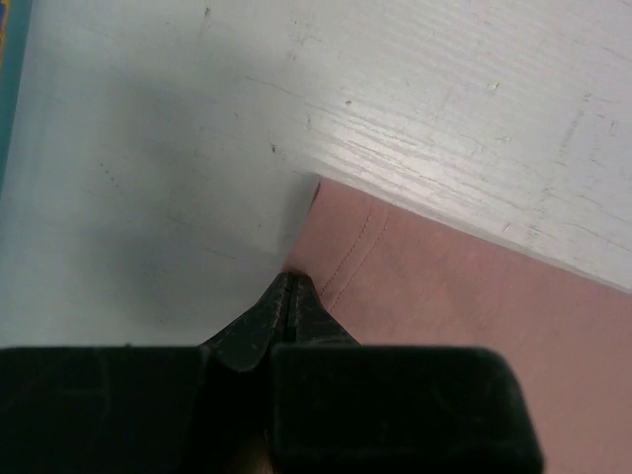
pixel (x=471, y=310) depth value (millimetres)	159
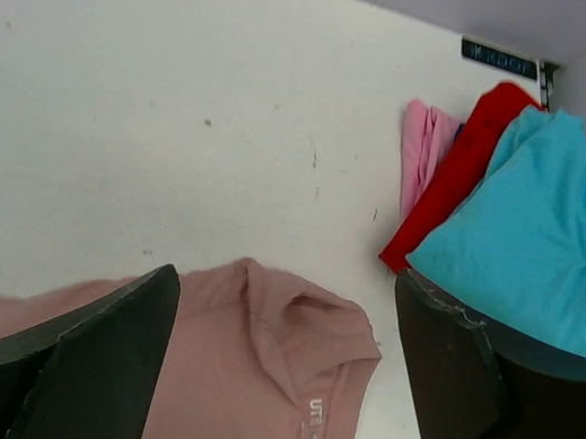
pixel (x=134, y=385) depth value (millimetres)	113
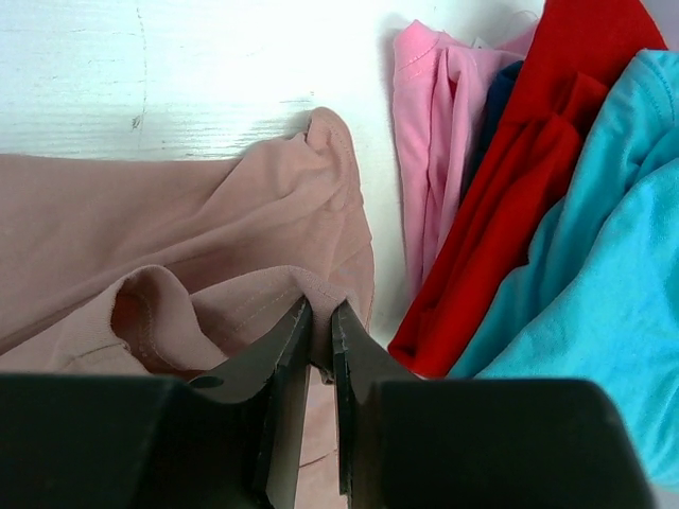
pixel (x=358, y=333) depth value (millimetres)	107
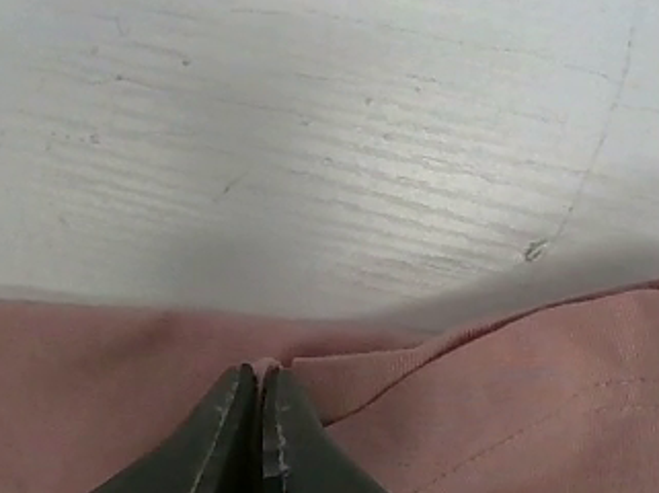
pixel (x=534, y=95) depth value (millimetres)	172
